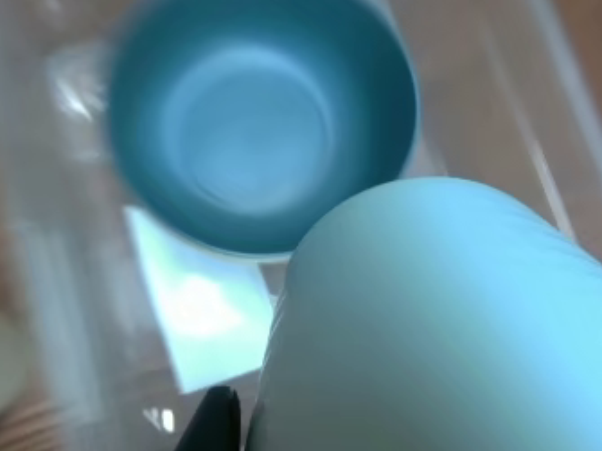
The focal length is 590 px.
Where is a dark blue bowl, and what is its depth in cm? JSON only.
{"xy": [265, 90], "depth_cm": 37.4}
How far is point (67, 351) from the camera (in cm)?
24.4
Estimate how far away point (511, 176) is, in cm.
41.3
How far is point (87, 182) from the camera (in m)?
0.387
